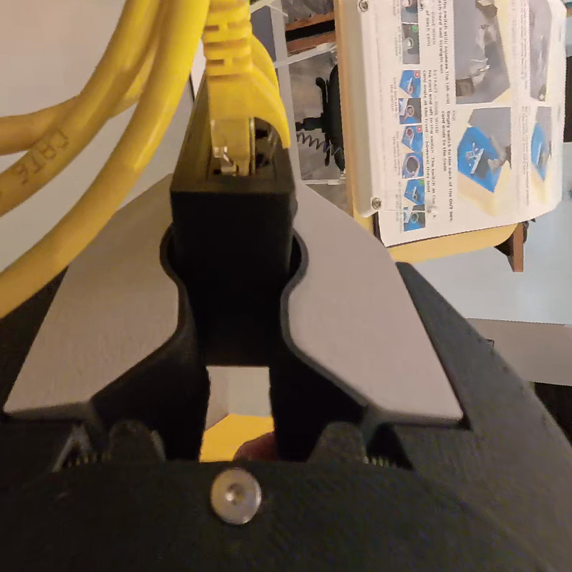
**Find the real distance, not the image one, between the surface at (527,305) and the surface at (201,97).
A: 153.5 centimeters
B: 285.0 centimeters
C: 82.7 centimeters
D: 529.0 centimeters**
D

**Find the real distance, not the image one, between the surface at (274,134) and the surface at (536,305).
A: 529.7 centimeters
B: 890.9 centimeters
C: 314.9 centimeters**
A

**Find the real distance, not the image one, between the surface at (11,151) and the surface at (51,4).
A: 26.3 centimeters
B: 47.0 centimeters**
A

